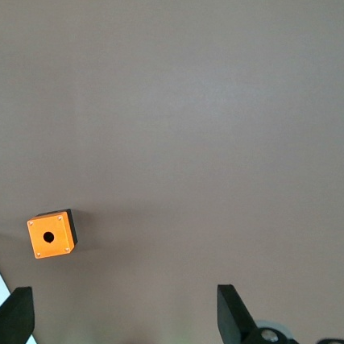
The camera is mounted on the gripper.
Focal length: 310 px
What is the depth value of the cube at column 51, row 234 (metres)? 0.591 m
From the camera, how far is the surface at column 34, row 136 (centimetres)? 62.4 cm
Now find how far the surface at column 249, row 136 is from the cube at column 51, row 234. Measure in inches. 17.3 in
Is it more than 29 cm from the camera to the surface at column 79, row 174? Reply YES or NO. YES
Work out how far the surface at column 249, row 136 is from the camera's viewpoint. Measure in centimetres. 64.9 cm
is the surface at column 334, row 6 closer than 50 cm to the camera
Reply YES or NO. NO
